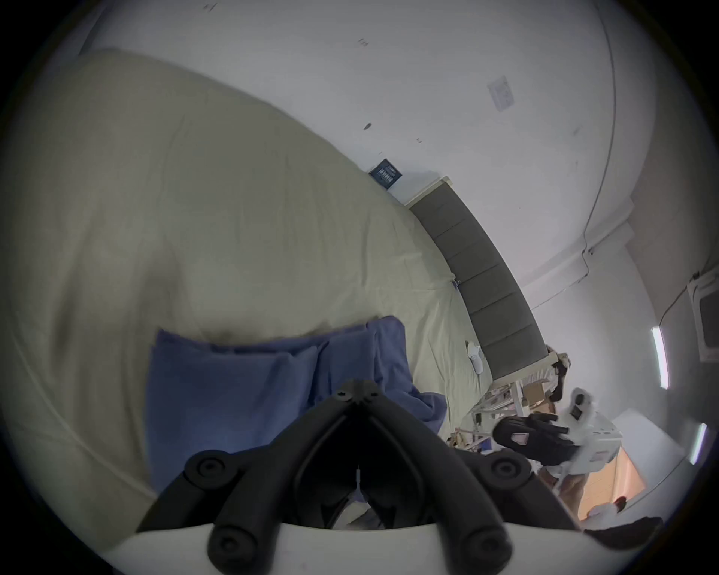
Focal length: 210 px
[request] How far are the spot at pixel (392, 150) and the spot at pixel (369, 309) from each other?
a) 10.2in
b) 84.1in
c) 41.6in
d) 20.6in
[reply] c) 41.6in
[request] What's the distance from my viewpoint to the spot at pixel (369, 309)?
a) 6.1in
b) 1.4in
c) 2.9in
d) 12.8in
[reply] d) 12.8in
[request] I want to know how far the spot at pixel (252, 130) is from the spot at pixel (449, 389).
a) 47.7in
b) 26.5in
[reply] b) 26.5in
